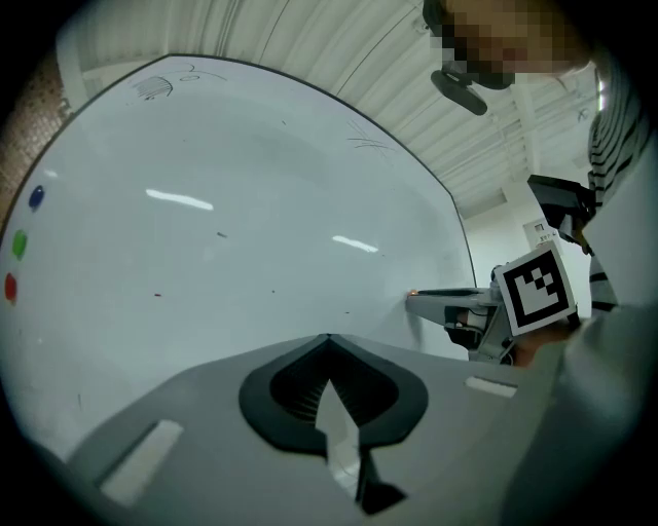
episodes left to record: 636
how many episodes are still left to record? 636 episodes
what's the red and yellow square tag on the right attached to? the tag is black and white, on a handheld device
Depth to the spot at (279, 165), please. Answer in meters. 0.164 meters
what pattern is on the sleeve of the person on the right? stripes
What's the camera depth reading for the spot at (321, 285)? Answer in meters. 0.154 meters
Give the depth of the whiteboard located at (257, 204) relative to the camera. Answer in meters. 0.141 meters
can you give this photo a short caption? wrist view facing a big whiteboard
